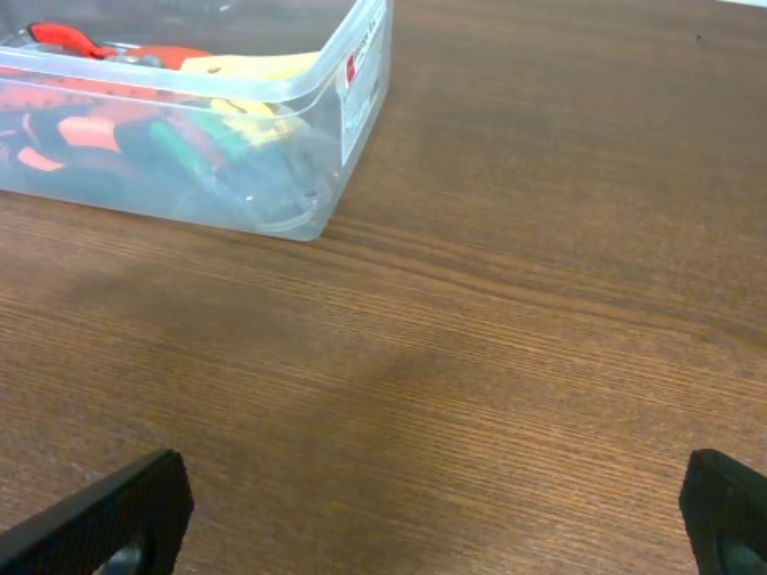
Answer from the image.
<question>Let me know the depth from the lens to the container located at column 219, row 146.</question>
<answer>22.4 centimetres from the camera.</answer>
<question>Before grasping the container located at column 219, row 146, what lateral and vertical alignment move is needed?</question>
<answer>9.2 centimetres left and 3.3 centimetres up, roughly.</answer>
